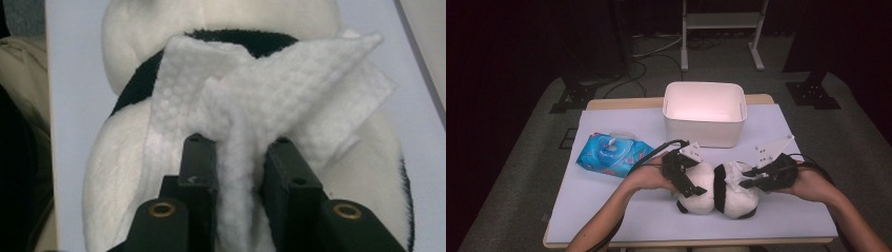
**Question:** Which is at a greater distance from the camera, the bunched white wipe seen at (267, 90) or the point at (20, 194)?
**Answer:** The point at (20, 194).

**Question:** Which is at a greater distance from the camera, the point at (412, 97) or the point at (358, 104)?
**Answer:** The point at (412, 97).

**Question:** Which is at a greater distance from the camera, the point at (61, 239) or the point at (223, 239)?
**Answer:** The point at (61, 239).

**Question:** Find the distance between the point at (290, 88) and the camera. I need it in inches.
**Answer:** 3.8 inches.

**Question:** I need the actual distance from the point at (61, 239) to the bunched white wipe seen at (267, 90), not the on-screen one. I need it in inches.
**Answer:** 7.2 inches.

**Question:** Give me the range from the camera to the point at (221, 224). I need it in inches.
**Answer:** 3.4 inches.

